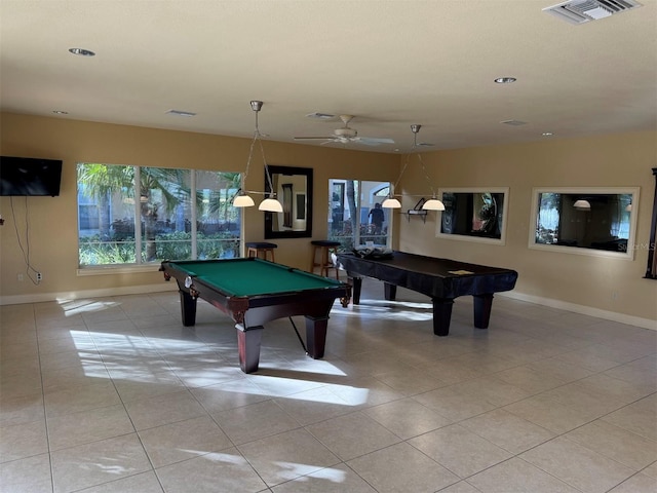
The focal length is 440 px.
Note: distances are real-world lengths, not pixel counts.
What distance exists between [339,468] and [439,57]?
114 inches

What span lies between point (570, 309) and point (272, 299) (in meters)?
5.15

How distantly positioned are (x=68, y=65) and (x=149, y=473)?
10.6 feet

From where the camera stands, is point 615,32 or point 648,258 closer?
point 615,32

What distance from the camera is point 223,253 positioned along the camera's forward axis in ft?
26.4

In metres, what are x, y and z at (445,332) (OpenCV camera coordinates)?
(1.41, 1.04, 5.38)

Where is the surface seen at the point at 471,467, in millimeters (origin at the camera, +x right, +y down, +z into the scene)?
(886, 1369, 2748)

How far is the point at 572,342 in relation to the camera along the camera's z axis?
5.30 m

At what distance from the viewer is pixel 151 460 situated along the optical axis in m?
2.73

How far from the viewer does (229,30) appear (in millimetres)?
2855

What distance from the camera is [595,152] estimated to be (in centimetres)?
650

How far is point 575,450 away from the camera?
2971mm

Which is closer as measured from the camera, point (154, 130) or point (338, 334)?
point (338, 334)

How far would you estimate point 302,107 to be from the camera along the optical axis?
512 cm

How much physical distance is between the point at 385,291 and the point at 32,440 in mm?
5390

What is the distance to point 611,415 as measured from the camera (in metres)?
3.48

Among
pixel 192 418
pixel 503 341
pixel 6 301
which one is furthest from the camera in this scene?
pixel 6 301

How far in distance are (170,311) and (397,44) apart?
4.70 meters

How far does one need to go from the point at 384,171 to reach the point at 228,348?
603 cm

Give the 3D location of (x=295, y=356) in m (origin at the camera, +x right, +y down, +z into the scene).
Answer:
(-0.34, 1.14, 4.57)

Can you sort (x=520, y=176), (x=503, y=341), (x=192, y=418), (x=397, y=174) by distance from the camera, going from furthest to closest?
1. (x=397, y=174)
2. (x=520, y=176)
3. (x=503, y=341)
4. (x=192, y=418)

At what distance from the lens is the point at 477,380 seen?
410 centimetres

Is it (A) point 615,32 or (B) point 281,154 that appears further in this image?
(B) point 281,154
